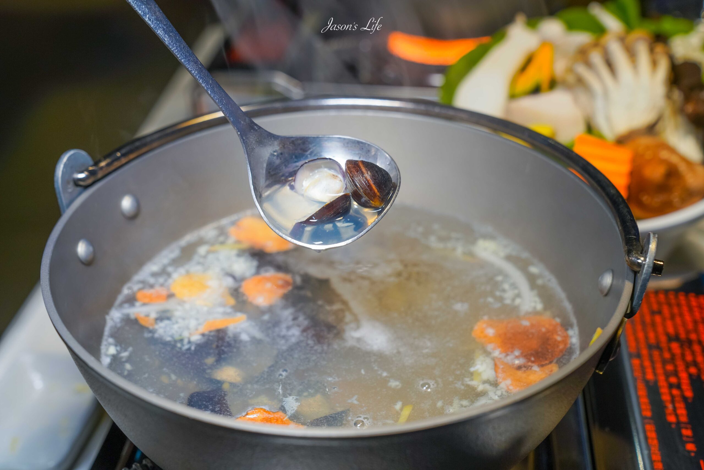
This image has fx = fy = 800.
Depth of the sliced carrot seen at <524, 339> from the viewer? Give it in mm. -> Approx. 312 mm
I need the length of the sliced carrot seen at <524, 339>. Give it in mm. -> Approx. 38 mm
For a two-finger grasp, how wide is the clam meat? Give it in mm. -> Approx. 17 mm
